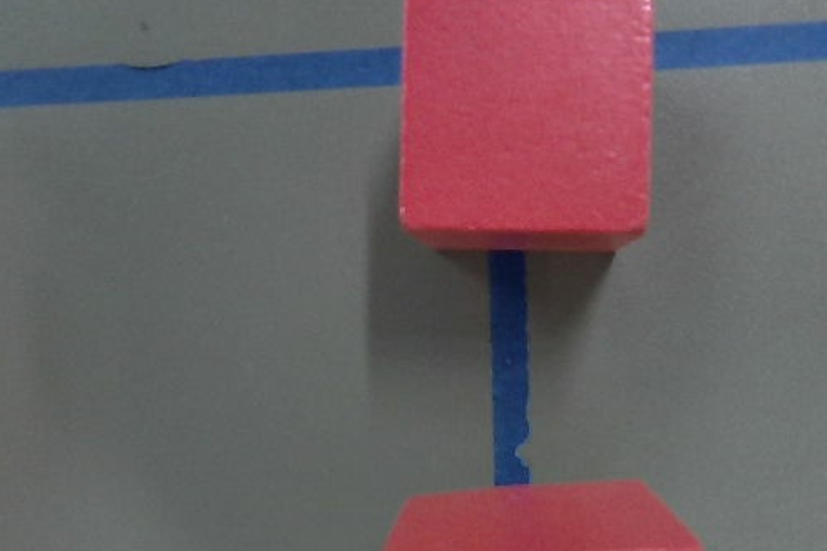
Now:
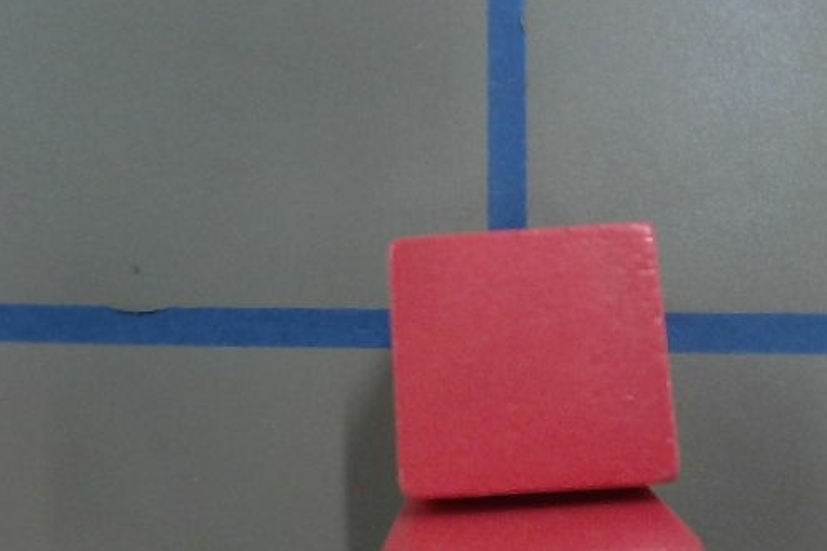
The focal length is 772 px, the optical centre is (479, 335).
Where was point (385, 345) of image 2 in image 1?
[389, 85]
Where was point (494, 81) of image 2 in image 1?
out of view
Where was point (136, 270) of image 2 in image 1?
[144, 27]
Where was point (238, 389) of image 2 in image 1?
[254, 133]
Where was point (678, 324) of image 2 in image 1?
[662, 41]
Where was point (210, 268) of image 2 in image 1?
[214, 20]
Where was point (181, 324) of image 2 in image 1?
[194, 76]
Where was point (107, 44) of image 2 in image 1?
out of view
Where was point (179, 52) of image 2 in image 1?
out of view
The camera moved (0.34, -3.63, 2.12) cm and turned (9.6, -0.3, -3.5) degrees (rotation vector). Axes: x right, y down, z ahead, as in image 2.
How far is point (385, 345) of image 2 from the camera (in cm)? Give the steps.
Match in image 1: (389, 85)
Lens distortion: small
With the camera's turn undone = (389, 85) rotated by (-9.6, 0.3, 3.5) degrees = (407, 217)
Disparity in y = 217 − 345 = -128 px
Pixels from centre = 217 − 335 = -118 px
Depth = (focal length × move down − pixels from centre × move ahead) ÷ disparity = (772 × (-3.63) − (-118) × 2.12) ÷ (-128) = (-2802.36 − (-250.16)) ÷ (-128) = -2552.2 ÷ (-128) = 19.9 cm
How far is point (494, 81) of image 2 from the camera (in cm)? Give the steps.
Match in image 1: out of view, so can't triangulate
Depth ≈ 20.5 cm
